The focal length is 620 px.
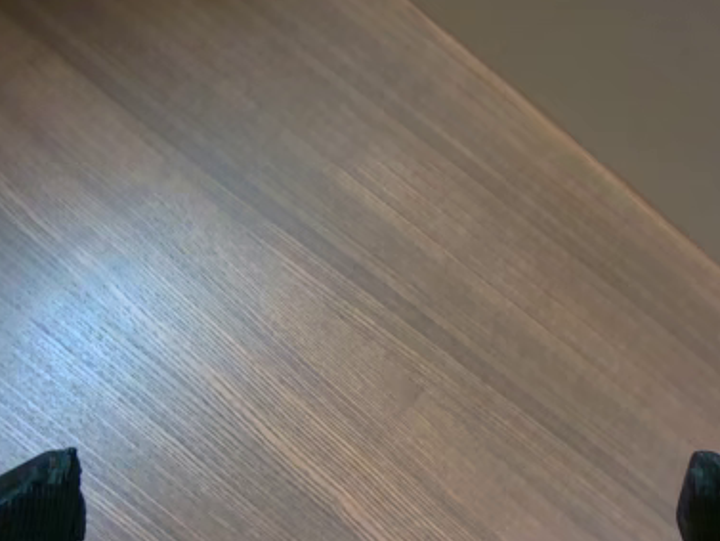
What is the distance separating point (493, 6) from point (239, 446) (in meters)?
0.406

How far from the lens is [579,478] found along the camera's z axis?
43.2 cm

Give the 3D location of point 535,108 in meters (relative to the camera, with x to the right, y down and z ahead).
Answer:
(0.162, -0.150, 0.563)

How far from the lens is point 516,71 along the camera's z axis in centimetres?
55.2

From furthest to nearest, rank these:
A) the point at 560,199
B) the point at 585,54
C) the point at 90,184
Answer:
the point at 560,199 → the point at 585,54 → the point at 90,184

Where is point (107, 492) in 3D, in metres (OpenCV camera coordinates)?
(-0.142, 0.125, 0.357)

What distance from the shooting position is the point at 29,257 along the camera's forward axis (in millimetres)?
399

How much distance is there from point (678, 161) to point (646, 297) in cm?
11.6

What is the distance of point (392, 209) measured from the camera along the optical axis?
0.483m

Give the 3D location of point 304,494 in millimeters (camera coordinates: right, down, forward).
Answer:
(-34, 137, 383)

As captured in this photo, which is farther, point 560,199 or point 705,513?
point 560,199

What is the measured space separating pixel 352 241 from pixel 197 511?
20.8cm

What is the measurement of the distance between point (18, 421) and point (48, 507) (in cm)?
31.5

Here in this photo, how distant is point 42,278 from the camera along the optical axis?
39.5cm

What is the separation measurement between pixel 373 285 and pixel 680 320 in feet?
0.883

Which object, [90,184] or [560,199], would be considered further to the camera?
[560,199]

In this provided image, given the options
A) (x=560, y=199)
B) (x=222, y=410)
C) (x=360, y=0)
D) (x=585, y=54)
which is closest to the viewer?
(x=222, y=410)

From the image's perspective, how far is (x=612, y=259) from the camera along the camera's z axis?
518mm

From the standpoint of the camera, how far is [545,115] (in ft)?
1.840

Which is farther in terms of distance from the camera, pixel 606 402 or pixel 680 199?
pixel 680 199

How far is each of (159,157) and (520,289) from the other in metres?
0.288

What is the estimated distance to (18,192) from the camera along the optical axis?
413 mm

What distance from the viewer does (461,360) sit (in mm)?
446
